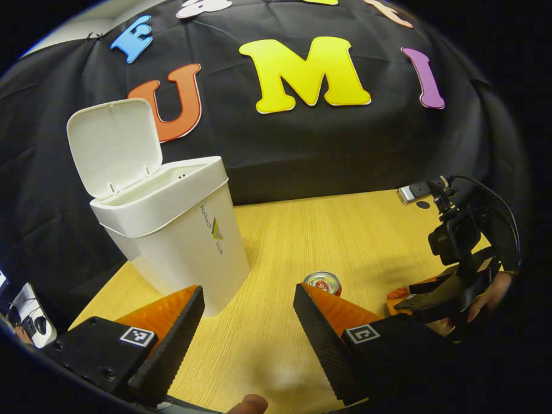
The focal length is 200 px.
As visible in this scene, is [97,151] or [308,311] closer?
[308,311]

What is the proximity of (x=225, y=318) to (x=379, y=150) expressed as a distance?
659 mm

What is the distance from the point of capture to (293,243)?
49.3 cm

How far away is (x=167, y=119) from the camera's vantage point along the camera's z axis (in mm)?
493

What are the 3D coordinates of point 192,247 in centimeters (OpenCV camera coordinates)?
(-11.3, 6.4, 24.4)

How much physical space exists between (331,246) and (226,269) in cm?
26.1

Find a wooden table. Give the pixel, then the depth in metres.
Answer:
(325,229), 0.523 metres

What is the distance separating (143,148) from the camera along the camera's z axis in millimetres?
314

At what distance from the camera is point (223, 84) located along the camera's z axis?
1.464ft

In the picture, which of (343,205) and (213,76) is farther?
(343,205)

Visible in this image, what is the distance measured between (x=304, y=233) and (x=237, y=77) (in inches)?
21.41

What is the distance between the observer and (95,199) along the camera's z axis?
22.9cm

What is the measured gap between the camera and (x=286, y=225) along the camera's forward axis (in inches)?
22.47

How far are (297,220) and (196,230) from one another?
1.234ft

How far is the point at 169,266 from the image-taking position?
0.225m

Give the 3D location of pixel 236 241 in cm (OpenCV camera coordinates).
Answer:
(-7.3, 7.3, 35.3)

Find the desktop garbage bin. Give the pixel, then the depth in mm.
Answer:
(180, 240), 225 mm

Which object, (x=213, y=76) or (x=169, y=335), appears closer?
(x=169, y=335)

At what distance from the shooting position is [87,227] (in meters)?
0.530
